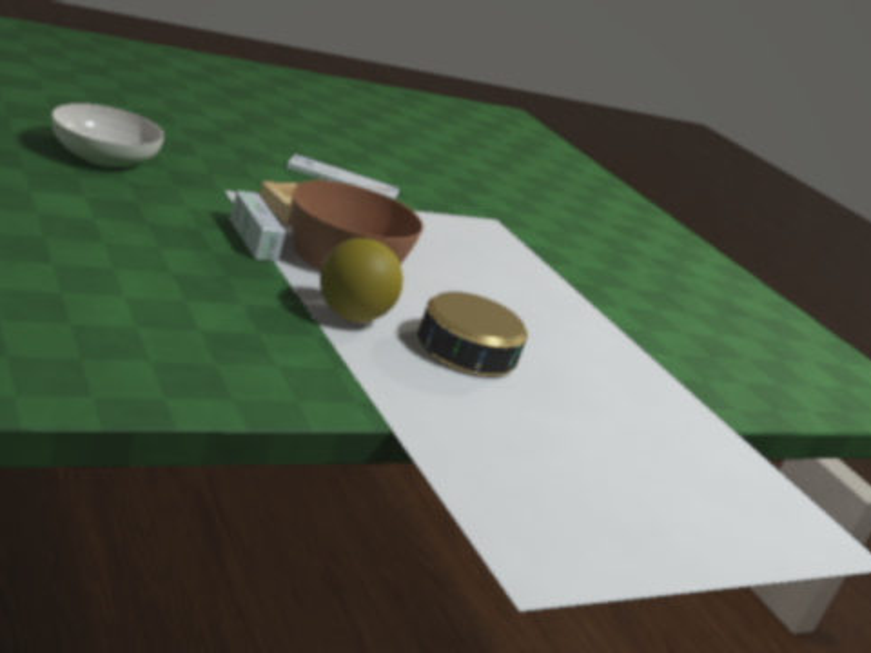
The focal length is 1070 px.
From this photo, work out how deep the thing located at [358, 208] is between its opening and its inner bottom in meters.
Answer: 0.045
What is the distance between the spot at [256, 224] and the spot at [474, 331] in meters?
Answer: 0.220
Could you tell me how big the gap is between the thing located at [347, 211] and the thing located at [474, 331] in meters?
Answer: 0.066
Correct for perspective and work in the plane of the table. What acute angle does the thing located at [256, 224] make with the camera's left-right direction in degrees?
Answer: 64
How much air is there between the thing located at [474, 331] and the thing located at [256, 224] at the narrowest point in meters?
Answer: 0.141
